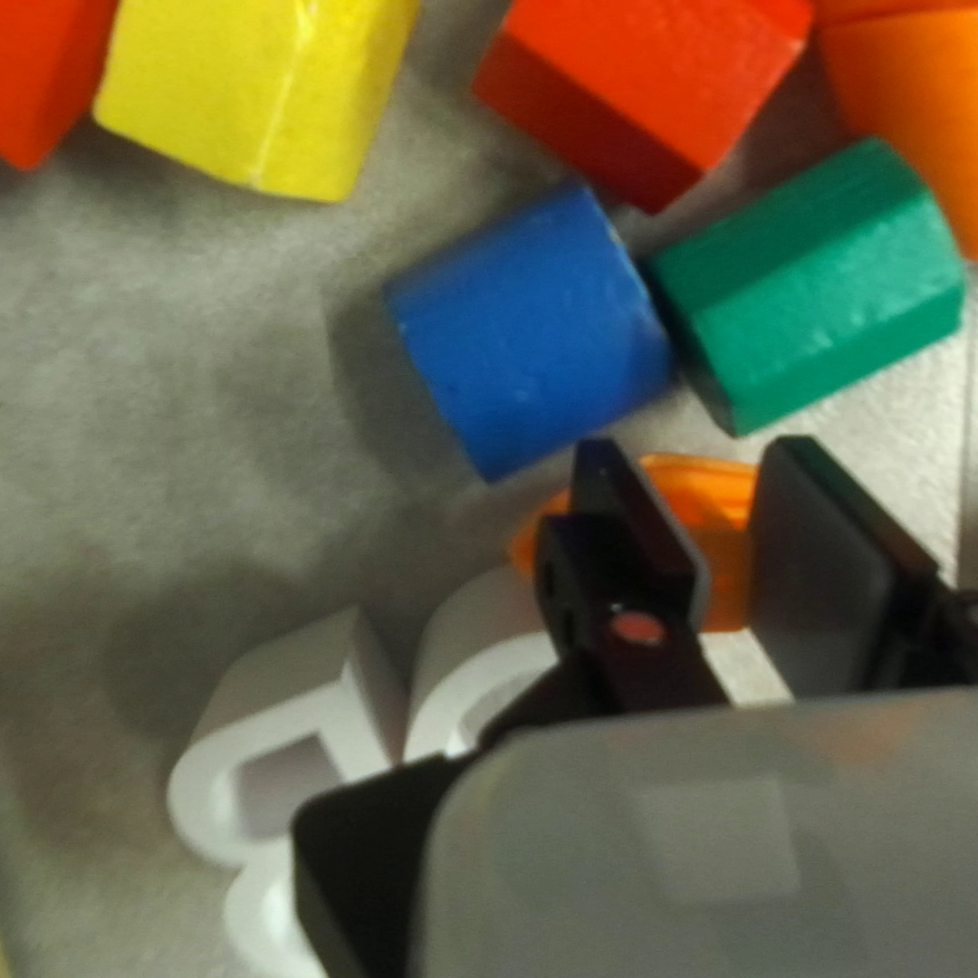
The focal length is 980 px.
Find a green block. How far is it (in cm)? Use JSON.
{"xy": [822, 282], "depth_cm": 15.5}
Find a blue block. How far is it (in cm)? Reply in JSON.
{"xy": [534, 336], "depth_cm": 16.6}
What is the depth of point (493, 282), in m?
0.165
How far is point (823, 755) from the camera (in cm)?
7.8
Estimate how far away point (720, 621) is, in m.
0.160
